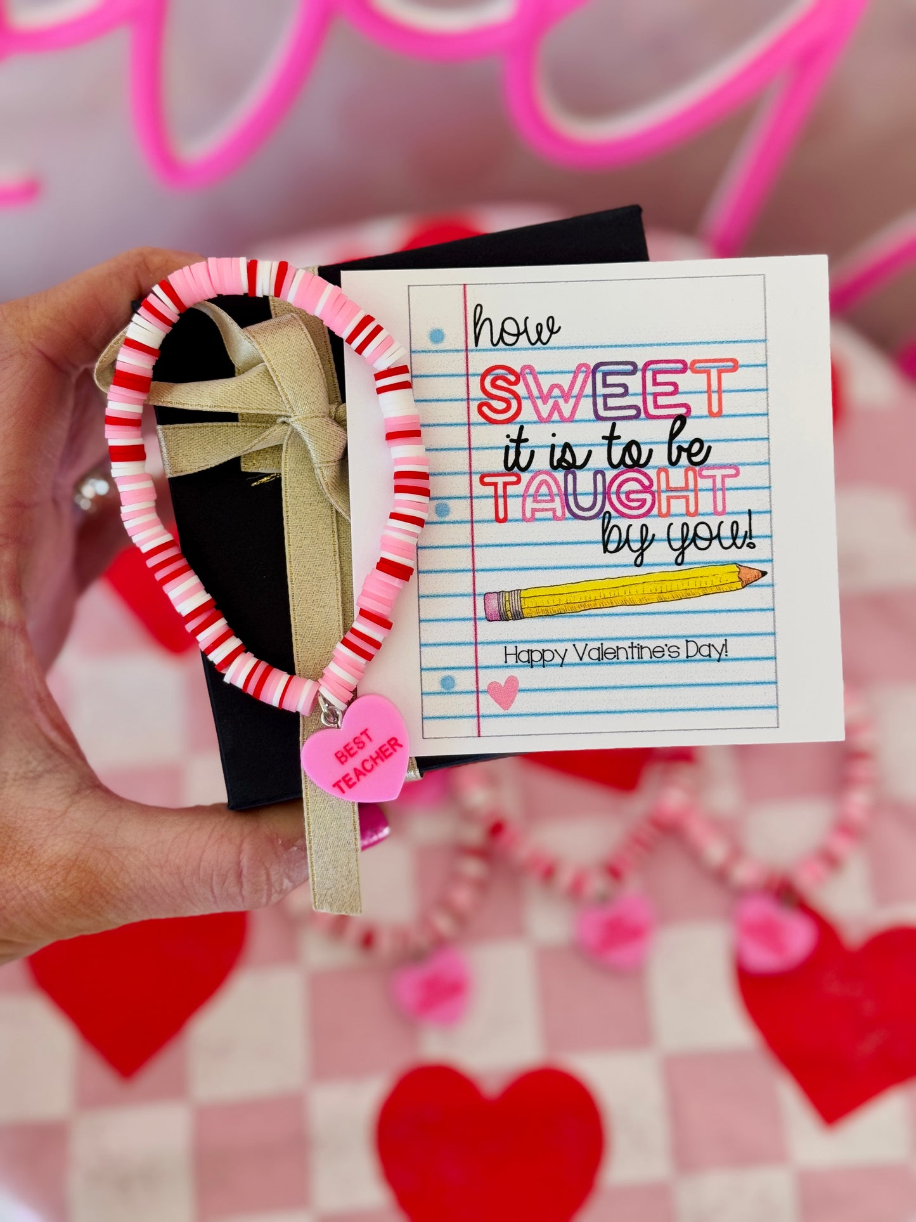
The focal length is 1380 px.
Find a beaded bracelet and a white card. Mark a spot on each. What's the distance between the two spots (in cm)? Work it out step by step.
Beaded bracelet: at (167, 548), depth: about 21.9 cm
White card: at (622, 527), depth: about 21.9 cm
Difference in the image plane: about 7.2 cm
Depth difference = 21.9 - 21.9 = 0.0 cm
Straight-line distance = sqrt(difference in the image plane^2 + depth difference^2) = sqrt(7.2^2 + 0.0^2) = 7.2 cm
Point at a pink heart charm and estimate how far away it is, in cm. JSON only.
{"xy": [361, 753], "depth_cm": 21.6}
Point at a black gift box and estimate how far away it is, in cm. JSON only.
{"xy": [258, 500], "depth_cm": 22.4}
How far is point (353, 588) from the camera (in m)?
0.220
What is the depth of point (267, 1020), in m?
0.335
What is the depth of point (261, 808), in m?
0.232
